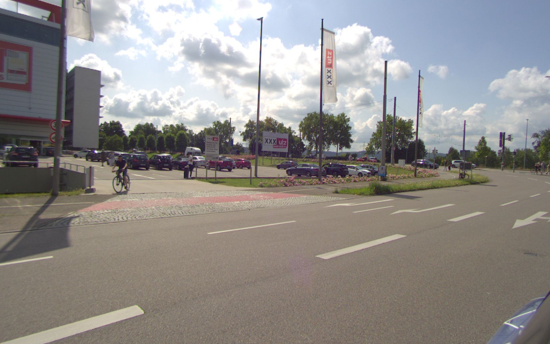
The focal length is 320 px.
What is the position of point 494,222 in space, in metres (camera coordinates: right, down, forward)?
(5.92, 1.32, 9.09)

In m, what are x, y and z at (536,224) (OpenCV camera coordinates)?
(6.85, 1.32, 8.87)

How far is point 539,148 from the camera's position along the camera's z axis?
80601 mm

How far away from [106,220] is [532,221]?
1172 cm

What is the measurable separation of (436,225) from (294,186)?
11.4 m

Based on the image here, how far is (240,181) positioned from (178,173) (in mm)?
8558

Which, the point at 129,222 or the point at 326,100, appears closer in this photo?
the point at 129,222

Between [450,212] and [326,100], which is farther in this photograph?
[326,100]

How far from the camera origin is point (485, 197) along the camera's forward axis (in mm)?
16292

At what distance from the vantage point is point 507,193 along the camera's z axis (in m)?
18.9

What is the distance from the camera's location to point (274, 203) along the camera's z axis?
1321 centimetres

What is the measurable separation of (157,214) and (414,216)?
311 inches

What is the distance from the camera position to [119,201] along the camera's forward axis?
11275 millimetres

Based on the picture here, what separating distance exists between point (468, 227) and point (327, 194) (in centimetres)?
906

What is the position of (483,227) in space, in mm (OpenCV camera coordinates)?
(5170, 1329, 8330)

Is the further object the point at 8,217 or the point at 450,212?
the point at 450,212

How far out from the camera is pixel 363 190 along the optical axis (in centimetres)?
1789

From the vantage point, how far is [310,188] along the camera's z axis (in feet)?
61.5

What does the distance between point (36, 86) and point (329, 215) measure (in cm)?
6854

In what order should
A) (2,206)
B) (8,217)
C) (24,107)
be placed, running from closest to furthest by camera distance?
(8,217)
(2,206)
(24,107)

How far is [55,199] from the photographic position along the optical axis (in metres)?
10.9

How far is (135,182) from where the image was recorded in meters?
18.3

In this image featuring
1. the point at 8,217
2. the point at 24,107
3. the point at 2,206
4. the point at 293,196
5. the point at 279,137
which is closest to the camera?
the point at 8,217
